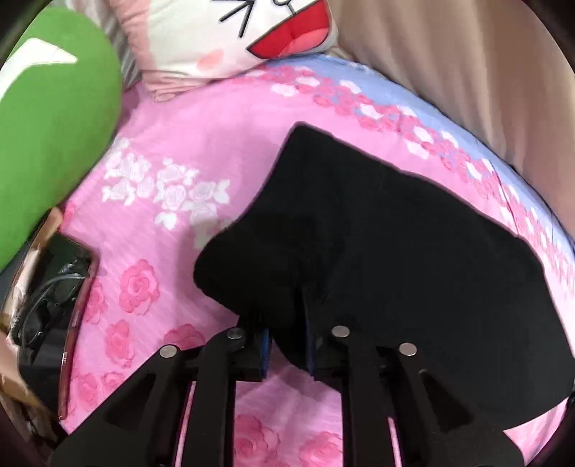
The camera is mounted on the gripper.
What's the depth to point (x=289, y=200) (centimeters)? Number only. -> 14.7
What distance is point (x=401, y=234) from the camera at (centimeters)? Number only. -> 14.1
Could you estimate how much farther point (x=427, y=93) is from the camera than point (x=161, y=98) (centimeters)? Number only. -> 7.0
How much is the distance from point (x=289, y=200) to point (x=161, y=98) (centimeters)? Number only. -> 26.1
